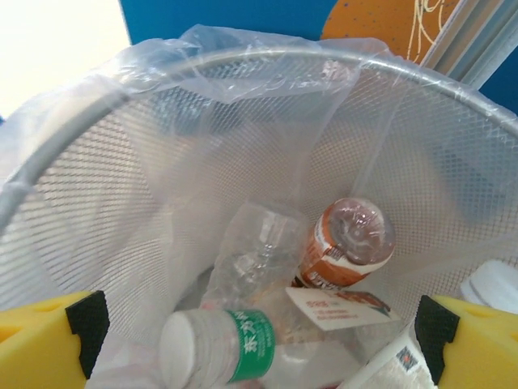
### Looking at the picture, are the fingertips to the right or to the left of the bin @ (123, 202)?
right

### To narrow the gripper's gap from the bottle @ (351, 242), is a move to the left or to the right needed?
right

